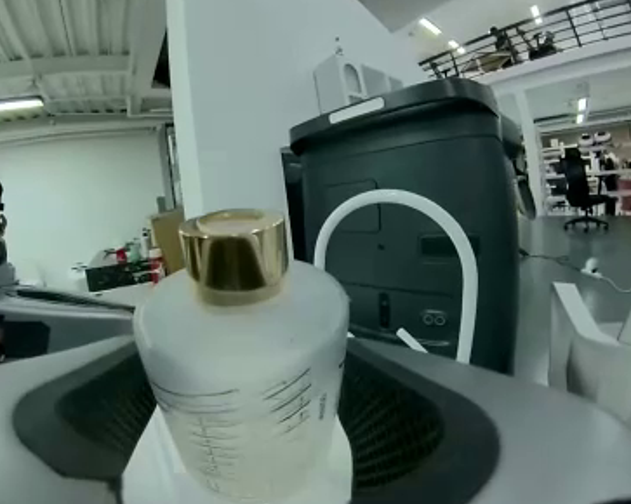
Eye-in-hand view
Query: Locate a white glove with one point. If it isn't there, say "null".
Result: null
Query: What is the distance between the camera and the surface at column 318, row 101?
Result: Roughly 193.7 cm
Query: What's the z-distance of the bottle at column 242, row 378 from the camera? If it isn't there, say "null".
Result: Roughly 5.8 cm
